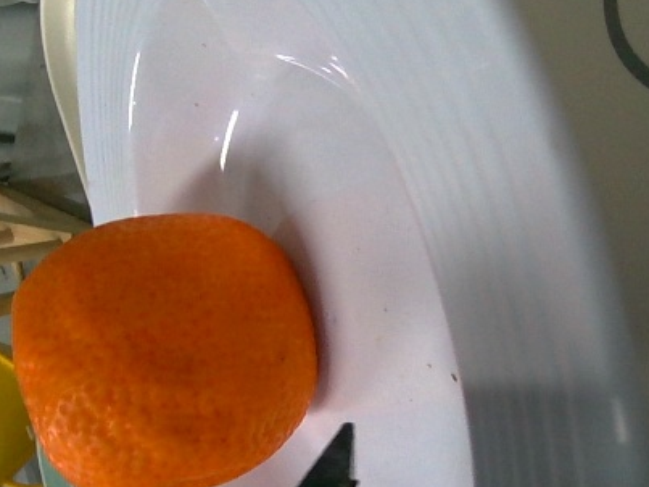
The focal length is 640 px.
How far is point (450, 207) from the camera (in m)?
0.070
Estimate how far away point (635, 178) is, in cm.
8.6
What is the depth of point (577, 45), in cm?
8.7
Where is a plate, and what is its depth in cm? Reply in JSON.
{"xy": [306, 70], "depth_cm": 13.3}
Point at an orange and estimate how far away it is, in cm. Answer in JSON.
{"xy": [165, 339], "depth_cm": 12.8}
